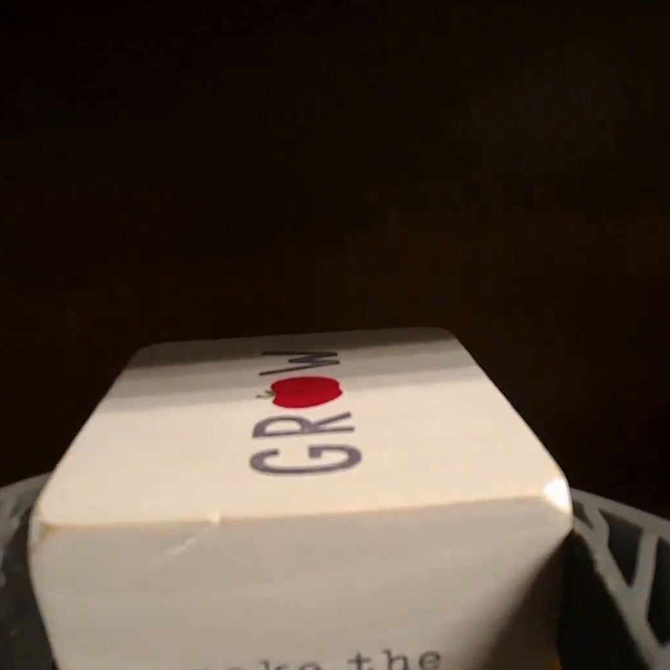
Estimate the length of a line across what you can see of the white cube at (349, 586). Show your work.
True size ≈ 7.3 cm
Edges: (50, 644), (562, 546)
Size in pixels = √((562 − 50)² + (644 − 546)²) = 521 px
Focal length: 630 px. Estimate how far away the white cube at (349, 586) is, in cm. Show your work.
Distance = focal length × true size / size in pixels = 630 × 7.3 / 521 = 8.8 cm
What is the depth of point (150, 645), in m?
0.084
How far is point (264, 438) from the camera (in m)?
0.101
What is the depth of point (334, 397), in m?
0.115
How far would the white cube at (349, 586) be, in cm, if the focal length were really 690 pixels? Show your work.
Distance = focal length × true size / size in pixels = 690 × 7.3 / 521 = 9.7 cm
